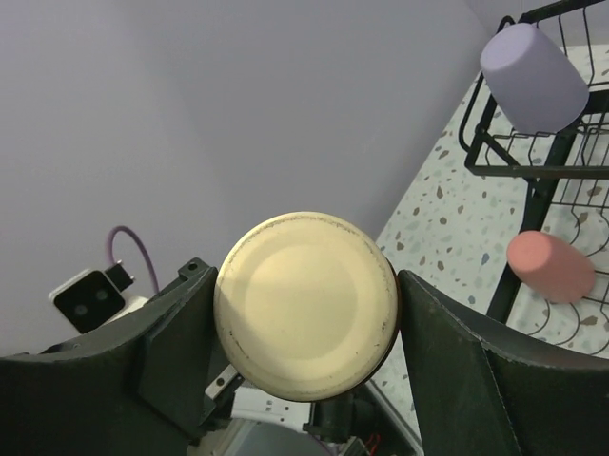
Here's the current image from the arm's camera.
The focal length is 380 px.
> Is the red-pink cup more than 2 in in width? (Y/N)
Y.
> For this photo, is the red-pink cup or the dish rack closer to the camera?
The red-pink cup.
